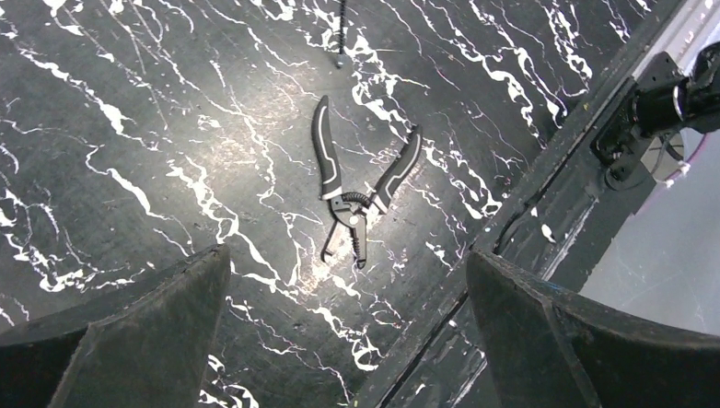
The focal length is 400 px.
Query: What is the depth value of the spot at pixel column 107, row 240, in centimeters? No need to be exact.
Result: It's 34 cm away.
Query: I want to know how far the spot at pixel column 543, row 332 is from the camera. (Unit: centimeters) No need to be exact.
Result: It's 9 cm away.
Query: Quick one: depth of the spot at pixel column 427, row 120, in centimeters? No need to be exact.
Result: It's roughly 44 cm from the lens.
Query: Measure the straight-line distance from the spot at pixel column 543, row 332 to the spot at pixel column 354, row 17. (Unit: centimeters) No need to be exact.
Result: Just about 40 cm.
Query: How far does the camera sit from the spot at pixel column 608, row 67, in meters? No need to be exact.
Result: Around 0.54 m.
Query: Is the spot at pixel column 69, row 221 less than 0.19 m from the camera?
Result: nope
